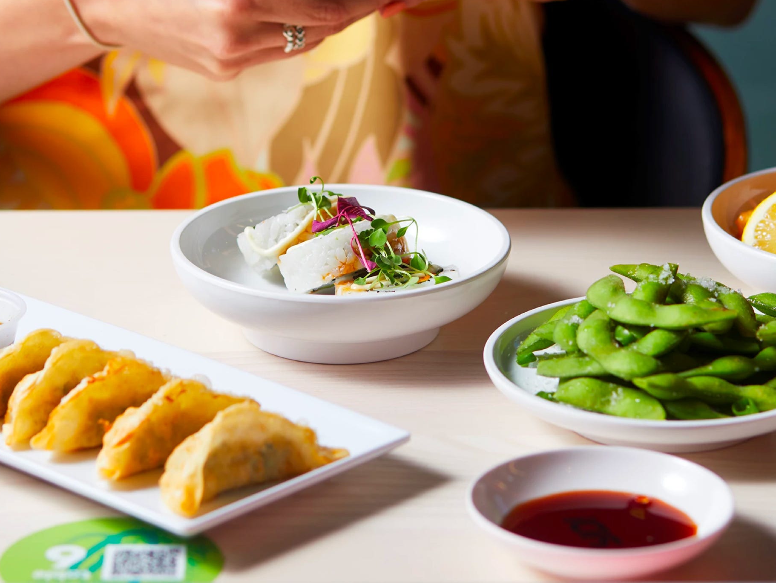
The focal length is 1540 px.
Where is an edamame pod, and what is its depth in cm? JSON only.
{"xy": [711, 390], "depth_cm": 67.3}
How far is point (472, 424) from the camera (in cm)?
73.4
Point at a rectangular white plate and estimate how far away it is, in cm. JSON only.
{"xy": [78, 474], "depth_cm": 66.4}
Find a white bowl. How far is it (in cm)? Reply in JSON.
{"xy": [629, 427], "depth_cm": 66.1}
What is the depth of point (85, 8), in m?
1.067
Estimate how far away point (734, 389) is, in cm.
67.4
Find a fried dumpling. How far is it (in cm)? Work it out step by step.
Location: (237, 455)
Edge pixels: (159, 482), (345, 451)
Size in the image = sqrt((345 - 159)**2 + (482 - 451)**2) = 189 px
True size ~ 7.9 cm
Distance from the camera = focal length * true size / size in the image = 1540 * 7.9 / 189 = 64.4 cm
